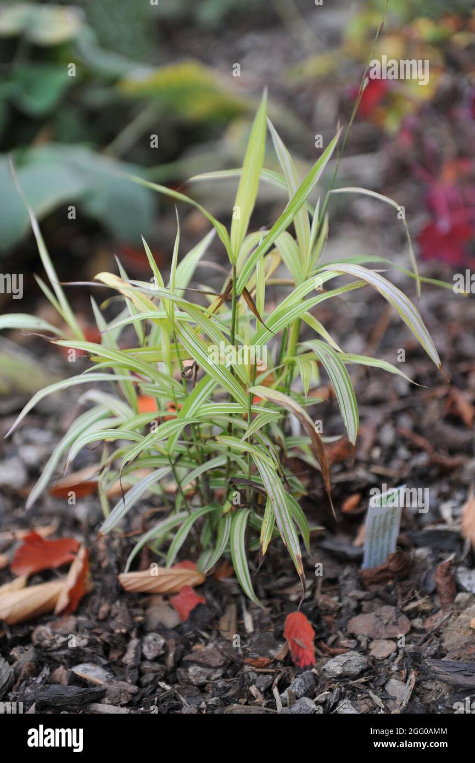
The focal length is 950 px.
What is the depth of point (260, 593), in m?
0.75
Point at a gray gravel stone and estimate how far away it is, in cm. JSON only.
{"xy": [345, 665], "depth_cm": 69.0}
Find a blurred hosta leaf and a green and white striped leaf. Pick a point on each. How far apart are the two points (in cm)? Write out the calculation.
Blurred hosta leaf: pixel (185, 91), depth ≈ 127.2 cm
Green and white striped leaf: pixel (249, 179), depth ≈ 58.7 cm
Offset in the image plane ≈ 27.4 cm
Depth offset = 127.2 − 58.7 = 68.5 cm
Straight-line distance = √(offset in the image plane² + depth offset²) = √(27.4² + 68.5²) = 73.8 cm
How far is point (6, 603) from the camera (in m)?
0.74
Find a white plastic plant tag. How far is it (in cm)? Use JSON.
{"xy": [383, 526], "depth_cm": 70.5}
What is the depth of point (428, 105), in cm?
116.5
